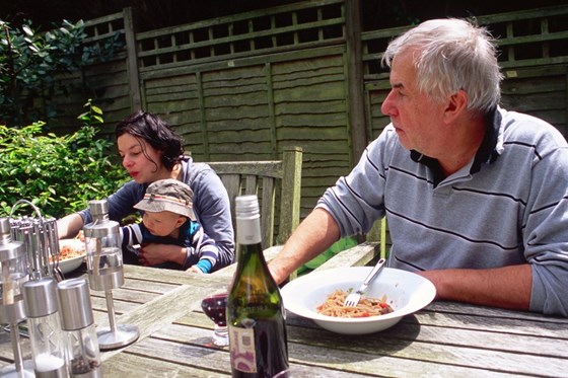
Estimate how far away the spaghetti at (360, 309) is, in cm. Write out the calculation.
Edges: (319, 305), (392, 310)
True size: about 17.0 cm
Apparent size = sqrt((392 - 319)^2 + (310 - 305)^2) = 73 px
Focal length: about 520 px
Depth = focal length * true size / apparent size = 520 * 17.0 / 73 = 121.1 cm
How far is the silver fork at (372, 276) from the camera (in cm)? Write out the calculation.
Edges: (382, 258), (347, 306)
True size: about 14.7 cm
Apparent size = sqrt((382 - 347)^2 + (306 - 258)^2) = 59 px
Depth = focal length * true size / apparent size = 520 * 14.7 / 59 = 129.6 cm
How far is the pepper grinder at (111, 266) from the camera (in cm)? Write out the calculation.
Edges: (91, 200), (120, 348)
True size: about 32.8 cm
Apparent size = sqrt((120 - 91)^2 + (348 - 200)^2) = 151 px
Depth = focal length * true size / apparent size = 520 * 32.8 / 151 = 113.0 cm
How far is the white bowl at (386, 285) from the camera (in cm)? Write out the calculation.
Edges: (280, 294), (435, 294)
True size: about 37.9 cm
Apparent size = 435 - 280 = 155 px
Depth = focal length * true size / apparent size = 520 * 37.9 / 155 = 127.1 cm
